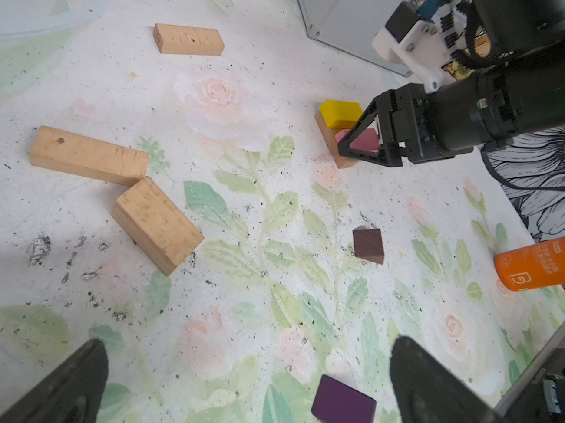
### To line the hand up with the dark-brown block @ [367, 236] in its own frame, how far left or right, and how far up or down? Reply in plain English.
To center the dark-brown block @ [367, 236] on the tool axis, the gripper moves 5.1 inches right and 3.9 inches down.

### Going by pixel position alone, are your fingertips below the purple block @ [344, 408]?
No.

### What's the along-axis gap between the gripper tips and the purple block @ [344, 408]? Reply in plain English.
The approach depth from the fingertips to the purple block @ [344, 408] is about 2.6 inches.

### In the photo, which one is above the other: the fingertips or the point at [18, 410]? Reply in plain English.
In the photo, the fingertips are above the point at [18, 410].

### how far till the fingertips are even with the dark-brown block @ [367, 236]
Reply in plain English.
Along the tool axis, the dark-brown block @ [367, 236] sits beyond the tool tip by 7.9 inches.

